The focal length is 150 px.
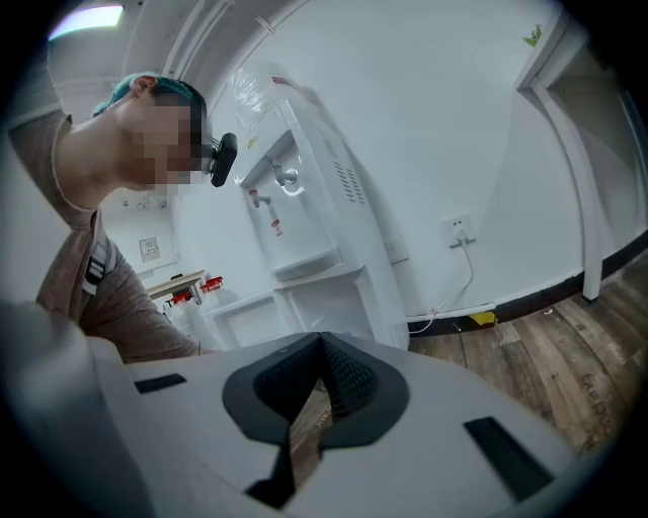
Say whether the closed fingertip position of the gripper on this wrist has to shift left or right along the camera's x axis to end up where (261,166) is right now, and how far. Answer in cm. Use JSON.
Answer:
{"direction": "left", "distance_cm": 16.5}

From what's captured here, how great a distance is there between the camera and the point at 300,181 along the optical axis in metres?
0.345

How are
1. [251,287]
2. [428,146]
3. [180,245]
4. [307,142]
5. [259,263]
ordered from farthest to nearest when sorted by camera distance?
[180,245], [251,287], [259,263], [428,146], [307,142]

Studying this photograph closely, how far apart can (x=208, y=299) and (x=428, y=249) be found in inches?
45.16

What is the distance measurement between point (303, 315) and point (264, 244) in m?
0.257

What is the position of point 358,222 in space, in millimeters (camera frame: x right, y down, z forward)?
(88, -87, 371)

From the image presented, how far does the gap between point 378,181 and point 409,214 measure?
0.513 ft

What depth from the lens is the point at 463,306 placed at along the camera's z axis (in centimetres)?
41.2

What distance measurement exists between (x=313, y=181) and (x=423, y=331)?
62.6cm

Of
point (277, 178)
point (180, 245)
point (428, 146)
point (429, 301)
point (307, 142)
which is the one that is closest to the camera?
point (307, 142)

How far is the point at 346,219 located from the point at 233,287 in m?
1.383

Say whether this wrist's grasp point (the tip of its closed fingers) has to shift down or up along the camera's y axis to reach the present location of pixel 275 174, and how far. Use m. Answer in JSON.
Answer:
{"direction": "up", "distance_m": 0.240}

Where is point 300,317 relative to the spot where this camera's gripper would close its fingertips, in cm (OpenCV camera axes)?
(-6.9, 14.4, 37.3)

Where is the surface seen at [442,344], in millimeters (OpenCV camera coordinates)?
(432, 317, 426)

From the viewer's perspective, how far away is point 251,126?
1.355ft

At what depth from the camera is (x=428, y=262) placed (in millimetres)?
453

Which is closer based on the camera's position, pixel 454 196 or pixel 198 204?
pixel 454 196

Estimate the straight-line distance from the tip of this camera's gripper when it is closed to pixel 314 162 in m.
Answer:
0.306

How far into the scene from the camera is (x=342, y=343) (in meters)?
0.093

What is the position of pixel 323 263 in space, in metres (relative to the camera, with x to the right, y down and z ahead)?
(0.000, 0.014, 0.319)

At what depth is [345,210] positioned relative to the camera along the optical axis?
0.323 metres

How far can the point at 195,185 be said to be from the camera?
1427 millimetres

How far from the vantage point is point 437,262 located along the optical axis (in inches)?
17.21

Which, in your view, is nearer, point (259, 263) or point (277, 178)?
point (277, 178)

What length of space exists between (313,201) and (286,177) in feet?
0.312

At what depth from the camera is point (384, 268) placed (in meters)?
0.438

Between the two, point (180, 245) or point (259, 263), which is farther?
point (180, 245)
